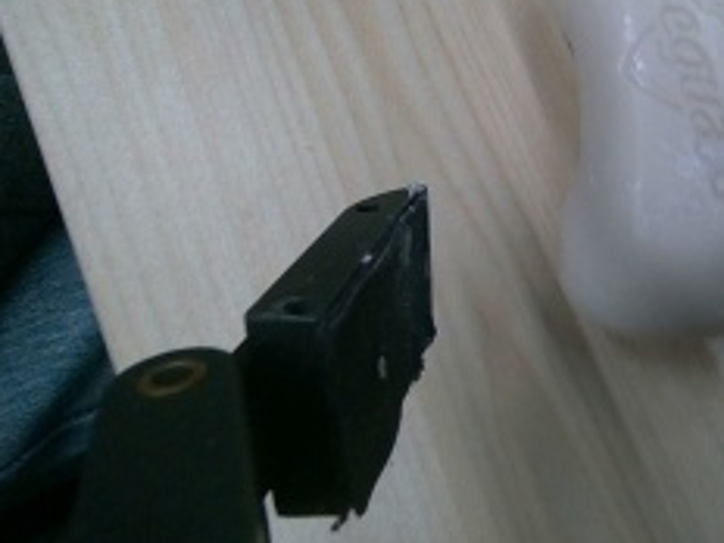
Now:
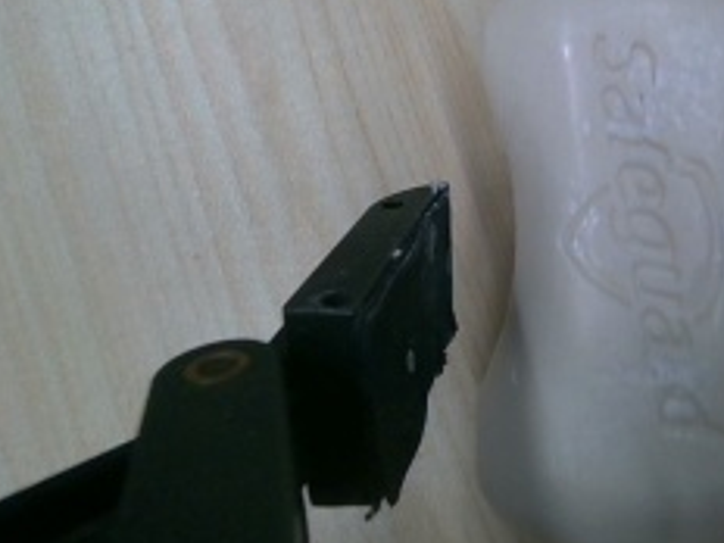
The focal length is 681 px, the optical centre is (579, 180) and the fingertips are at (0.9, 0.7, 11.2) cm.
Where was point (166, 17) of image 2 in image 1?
out of view
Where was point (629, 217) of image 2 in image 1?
[673, 45]
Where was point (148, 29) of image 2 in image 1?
out of view
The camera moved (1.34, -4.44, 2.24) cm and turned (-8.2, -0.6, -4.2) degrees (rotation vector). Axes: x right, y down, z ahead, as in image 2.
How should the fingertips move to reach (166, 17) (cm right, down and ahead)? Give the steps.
Same point in image 1: out of view, so can't triangulate
Depth by eye ~ 12.2 cm
Right of the camera = (x - centre x) * depth / focal length = (166 - 579) * 12.2 / 681 = -7.4 cm
Down from the camera = (y - centre y) * depth / focal length = (17 - 180) * 12.2 / 681 = -2.9 cm
Offset = (right, down, depth) - fingertips = (-7.4, -2.9, 12.2) - (0.9, 0.7, 11.2) = (-8.3, -3.6, 1.0) cm
Between the fingers? no
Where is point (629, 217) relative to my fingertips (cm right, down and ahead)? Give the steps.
Same point in image 1: (673, 45)
Lens distortion: small
Without the rotation = (673, 45) rotated by (8.2, 0.6, 4.2) degrees = (698, -52)
Parallax in y = -52 - 217 = -269 px
Pixels from centre = -52 - 180 = -232 px
Depth = (focal length * move down - pixels from centre * move ahead) / parallax = (681 * (-4.44) - (-232) * 2.24) / (-269) = (-3023.64 - (-519.68)) / (-269) = -2503.96 / (-269) = 9.3 cm
Right of the camera = (x - centre x) * depth / focal length = (629 - 579) * 9.3 / 681 = 0.7 cm
Down from the camera = (y - centre y) * depth / focal length = (217 - 180) * 9.3 / 681 = 0.5 cm
Offset = (right, down, depth) - fingertips = (0.7, 0.5, 9.3) - (0.9, 0.7, 11.2) = (-0.2, -0.2, -1.9) cm
Between the fingers? yes
